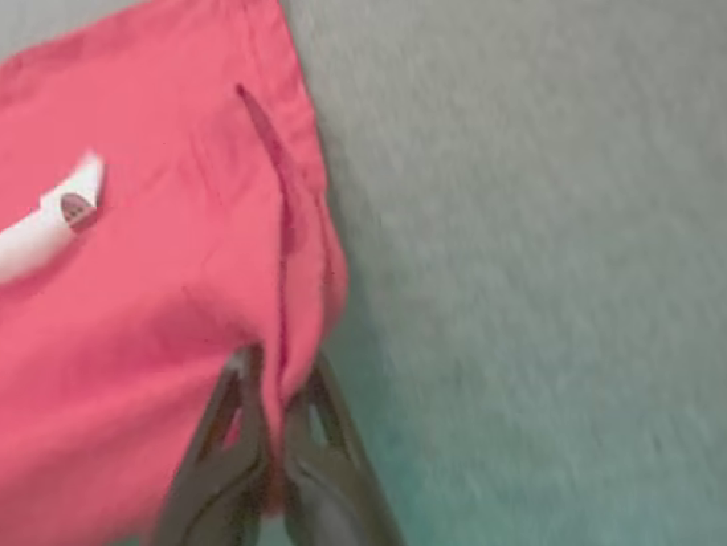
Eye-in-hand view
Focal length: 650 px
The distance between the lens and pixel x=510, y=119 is 19cm.
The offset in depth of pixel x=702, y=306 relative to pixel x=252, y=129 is -3cm.
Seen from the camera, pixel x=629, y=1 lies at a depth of 21cm.
